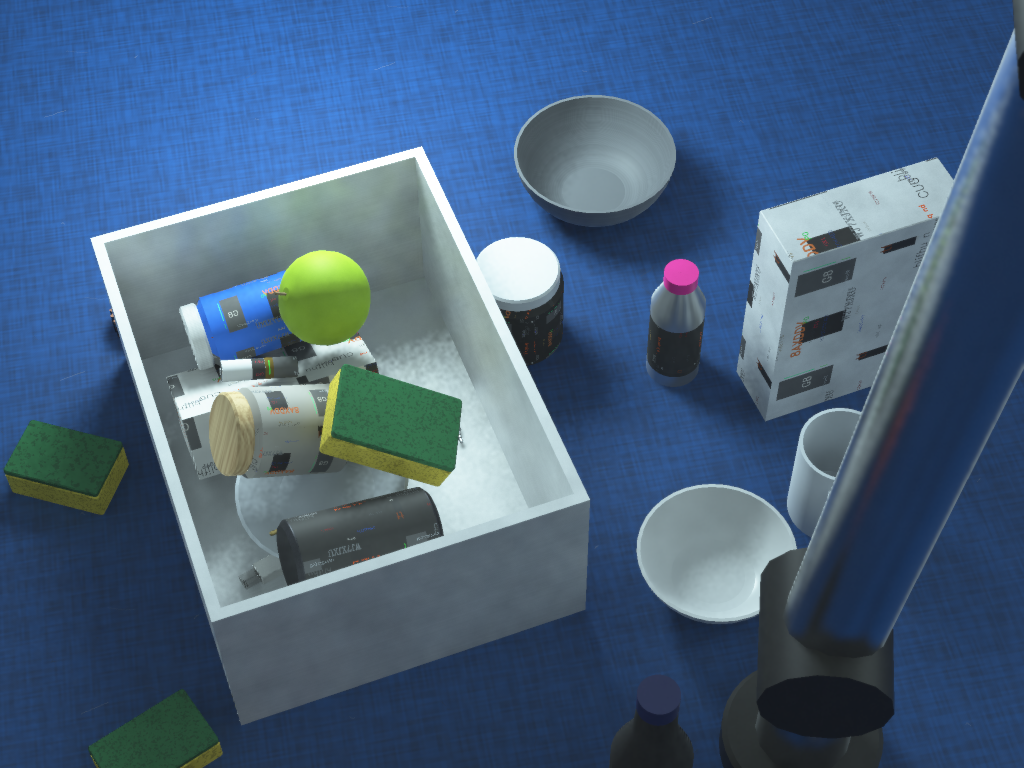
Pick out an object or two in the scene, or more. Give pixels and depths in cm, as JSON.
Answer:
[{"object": "box", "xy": [834, 285], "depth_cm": 153.5}, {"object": "bottle", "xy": [676, 326], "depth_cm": 161.8}]

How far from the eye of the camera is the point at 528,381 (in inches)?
58.40

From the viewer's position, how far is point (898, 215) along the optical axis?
1.515 metres

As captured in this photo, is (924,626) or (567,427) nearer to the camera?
(924,626)

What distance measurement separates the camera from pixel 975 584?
156.2cm

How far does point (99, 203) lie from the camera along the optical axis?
183.2cm

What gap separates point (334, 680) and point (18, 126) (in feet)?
2.439

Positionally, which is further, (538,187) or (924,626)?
(538,187)

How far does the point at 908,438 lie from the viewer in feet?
3.498

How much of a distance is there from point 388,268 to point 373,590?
427 millimetres

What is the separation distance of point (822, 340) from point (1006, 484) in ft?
0.691

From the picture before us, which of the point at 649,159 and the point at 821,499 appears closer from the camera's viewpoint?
the point at 821,499

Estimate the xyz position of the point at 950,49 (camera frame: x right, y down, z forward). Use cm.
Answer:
(46.4, -35.4, 194.9)

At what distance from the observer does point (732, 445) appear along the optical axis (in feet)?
5.414

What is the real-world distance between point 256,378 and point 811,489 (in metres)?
0.479

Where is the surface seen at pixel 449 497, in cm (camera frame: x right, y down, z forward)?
(-5.5, 10.0, 161.7)

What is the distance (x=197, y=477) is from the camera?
1.632m

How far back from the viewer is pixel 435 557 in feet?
4.589
